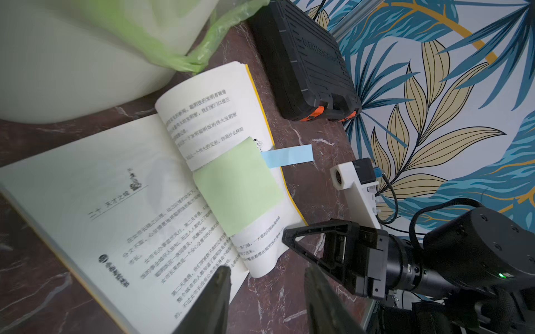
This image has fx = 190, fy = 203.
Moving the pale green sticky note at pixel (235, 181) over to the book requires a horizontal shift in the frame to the left.
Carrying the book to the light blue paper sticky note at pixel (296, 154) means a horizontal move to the right in the frame.
